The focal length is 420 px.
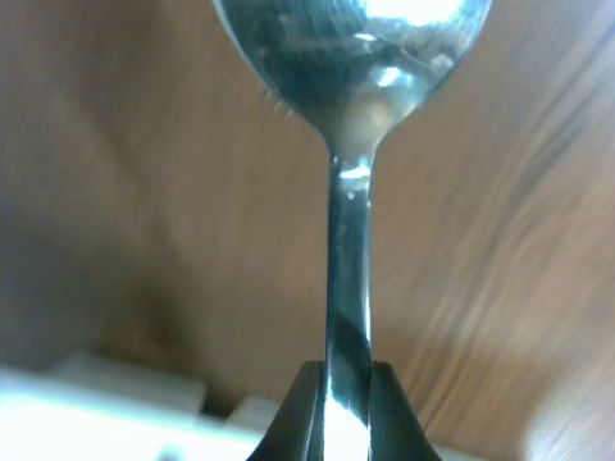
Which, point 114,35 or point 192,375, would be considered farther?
point 192,375

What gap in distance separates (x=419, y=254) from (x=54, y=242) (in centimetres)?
19.1

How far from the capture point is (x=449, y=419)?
0.234 m

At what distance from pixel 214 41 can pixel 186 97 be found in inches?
1.09

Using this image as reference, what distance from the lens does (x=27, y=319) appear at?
25.6 centimetres

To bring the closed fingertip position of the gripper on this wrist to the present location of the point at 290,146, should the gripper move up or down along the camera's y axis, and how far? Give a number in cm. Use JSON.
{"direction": "up", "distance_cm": 7.2}

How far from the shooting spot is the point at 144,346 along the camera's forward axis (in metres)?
0.249

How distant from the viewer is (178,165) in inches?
7.95

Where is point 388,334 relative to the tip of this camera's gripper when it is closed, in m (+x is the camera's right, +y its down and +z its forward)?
(0.036, 0.021, 0.124)

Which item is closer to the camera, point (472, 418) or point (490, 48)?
point (490, 48)

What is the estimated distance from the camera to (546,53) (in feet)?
0.511

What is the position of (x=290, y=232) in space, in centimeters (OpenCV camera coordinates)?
(-0.8, 0.1, 20.5)

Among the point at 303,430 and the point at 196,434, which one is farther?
the point at 196,434

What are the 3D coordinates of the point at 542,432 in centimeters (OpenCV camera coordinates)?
(13.5, 11.6, 22.7)

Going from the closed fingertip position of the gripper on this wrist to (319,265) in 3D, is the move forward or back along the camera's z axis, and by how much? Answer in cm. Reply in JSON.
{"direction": "forward", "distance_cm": 11.5}

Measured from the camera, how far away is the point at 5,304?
25.4cm

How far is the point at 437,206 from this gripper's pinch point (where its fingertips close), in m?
0.116

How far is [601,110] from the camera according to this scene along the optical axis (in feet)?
0.525

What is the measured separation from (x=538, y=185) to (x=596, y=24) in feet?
0.214

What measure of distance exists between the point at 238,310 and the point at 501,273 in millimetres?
137

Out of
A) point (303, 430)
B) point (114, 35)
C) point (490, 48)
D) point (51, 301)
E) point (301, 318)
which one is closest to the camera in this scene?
point (303, 430)

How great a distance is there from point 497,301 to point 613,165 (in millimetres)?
80

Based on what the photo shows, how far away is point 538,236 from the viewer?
18.4cm

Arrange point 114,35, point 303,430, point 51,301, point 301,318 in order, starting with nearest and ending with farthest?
point 303,430, point 114,35, point 301,318, point 51,301

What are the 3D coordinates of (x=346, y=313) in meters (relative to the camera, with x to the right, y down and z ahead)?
(0.009, 0.018, 0.089)

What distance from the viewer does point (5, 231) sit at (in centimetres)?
23.4

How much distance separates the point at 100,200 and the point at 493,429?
0.249 metres
